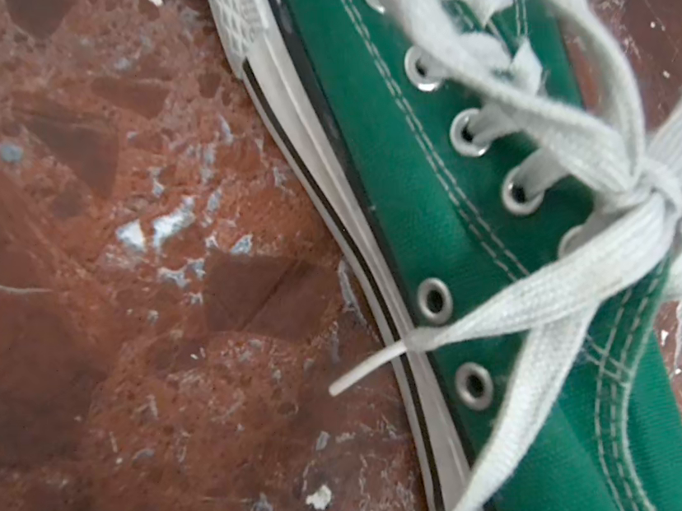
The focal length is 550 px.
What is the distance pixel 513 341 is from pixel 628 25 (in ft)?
0.524

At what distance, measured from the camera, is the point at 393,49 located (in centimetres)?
12.2

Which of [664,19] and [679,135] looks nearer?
[679,135]

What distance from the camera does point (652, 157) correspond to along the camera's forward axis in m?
0.107

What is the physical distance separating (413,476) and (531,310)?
0.203 ft

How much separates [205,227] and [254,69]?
1.43 inches

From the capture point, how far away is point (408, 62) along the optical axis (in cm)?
12.1

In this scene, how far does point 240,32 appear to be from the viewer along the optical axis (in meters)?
0.138

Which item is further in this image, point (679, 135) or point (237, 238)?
point (237, 238)

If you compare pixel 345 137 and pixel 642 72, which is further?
pixel 642 72

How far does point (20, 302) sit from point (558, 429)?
114mm

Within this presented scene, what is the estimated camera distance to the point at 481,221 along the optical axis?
0.114m

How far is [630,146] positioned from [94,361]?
113 mm

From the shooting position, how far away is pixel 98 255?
5.10 inches

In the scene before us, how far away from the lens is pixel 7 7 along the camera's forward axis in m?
0.139

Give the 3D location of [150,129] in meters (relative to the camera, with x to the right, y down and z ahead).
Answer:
(-0.046, -0.028, 0.142)

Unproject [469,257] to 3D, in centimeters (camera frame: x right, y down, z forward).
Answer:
(2.6, 0.1, 11.2)

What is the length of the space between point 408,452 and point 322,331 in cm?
3.7

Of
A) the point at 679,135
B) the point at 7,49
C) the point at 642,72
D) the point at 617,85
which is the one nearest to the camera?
the point at 617,85

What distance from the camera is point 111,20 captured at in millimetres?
147

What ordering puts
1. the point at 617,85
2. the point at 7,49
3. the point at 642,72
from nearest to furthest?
the point at 617,85, the point at 7,49, the point at 642,72

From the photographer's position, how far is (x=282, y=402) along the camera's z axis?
13.3 centimetres

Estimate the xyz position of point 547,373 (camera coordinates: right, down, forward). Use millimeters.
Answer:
(38, 21, 99)
